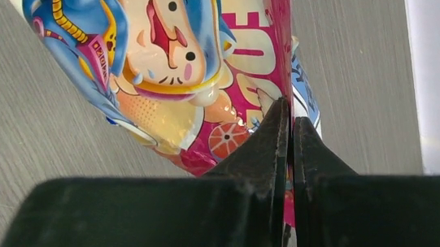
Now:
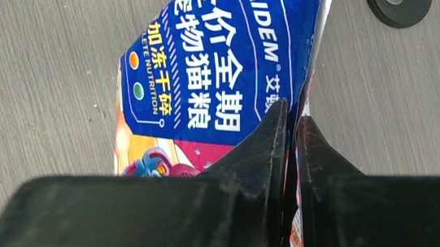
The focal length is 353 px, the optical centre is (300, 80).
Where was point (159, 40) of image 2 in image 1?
out of view
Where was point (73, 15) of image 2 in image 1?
out of view
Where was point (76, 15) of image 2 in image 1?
out of view
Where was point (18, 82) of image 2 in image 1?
out of view
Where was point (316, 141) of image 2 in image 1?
on the gripper
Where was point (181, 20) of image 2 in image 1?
out of view
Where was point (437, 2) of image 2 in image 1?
out of view
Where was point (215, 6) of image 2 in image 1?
out of view
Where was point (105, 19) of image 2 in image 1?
out of view
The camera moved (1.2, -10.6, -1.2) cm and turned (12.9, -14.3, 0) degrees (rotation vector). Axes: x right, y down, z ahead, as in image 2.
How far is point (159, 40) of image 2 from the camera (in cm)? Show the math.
Same point in image 1: out of view, so can't triangulate
Estimated depth ≈ 20.6 cm
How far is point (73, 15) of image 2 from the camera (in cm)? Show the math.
Same point in image 1: out of view, so can't triangulate
Estimated depth ≈ 35.3 cm
